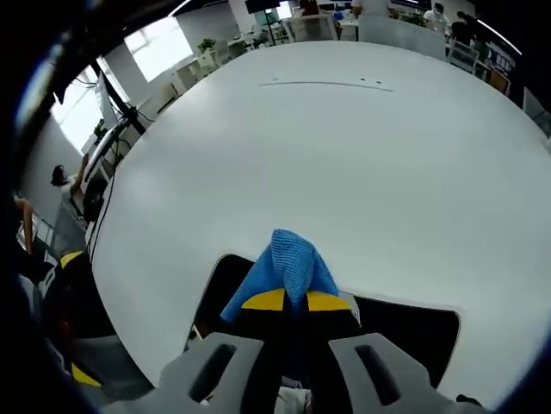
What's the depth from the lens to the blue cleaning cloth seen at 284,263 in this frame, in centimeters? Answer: 10.4 cm.
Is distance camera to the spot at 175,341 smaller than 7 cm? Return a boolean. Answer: False
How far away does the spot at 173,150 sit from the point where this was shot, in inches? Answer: 12.0 in.
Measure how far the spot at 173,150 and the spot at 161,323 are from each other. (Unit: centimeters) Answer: 31.1 cm.
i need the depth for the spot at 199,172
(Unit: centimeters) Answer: 23.9 cm.
